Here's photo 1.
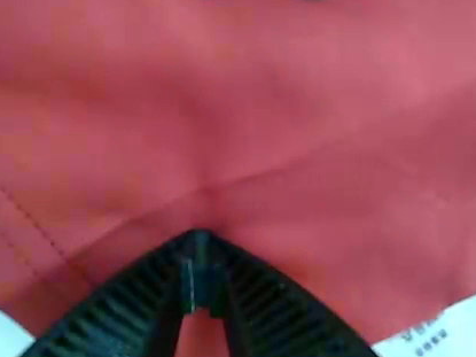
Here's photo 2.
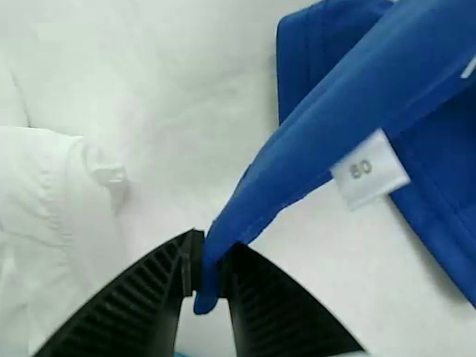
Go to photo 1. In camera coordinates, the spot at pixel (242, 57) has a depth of 4.2 in.
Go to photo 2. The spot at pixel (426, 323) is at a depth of 8.0 in.
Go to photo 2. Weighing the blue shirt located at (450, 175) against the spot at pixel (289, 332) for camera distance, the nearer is the spot at pixel (289, 332).
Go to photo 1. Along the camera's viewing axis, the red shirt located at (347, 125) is 4.5 in out.
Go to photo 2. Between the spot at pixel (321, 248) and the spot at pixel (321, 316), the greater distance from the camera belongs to the spot at pixel (321, 248).
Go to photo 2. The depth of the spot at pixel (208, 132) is 8.1 in.
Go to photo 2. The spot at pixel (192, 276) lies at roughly 4.8 in from the camera.
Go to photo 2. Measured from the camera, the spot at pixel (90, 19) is 8.2 in away.
